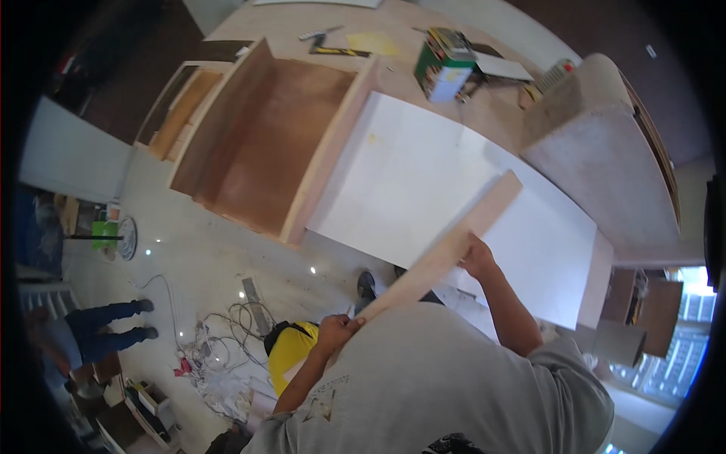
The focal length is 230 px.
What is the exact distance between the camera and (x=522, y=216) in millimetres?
606

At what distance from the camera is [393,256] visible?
61.7 cm

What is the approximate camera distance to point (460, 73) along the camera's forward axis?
0.516 meters

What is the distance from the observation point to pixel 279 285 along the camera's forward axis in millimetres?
1332

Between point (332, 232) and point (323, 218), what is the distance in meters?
0.046

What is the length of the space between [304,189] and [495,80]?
849 millimetres

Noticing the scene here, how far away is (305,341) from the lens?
92.8cm

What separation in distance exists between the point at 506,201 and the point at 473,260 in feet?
0.744

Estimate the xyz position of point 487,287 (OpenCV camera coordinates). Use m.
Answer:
(0.283, 0.130, 0.492)

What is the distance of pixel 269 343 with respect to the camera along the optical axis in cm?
103.1

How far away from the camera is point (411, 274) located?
60.6cm

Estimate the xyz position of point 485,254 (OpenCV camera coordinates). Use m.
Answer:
(0.295, 0.054, 0.532)

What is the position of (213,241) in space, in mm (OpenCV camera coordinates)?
(-1036, 52, 1301)

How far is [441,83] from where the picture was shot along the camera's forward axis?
0.578m

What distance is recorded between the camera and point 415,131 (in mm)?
655

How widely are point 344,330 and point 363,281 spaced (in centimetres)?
82.7

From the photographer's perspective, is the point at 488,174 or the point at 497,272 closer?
the point at 497,272

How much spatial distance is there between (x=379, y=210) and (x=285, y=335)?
2.573 feet

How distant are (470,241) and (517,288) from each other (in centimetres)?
27.4

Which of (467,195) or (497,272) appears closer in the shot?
(497,272)
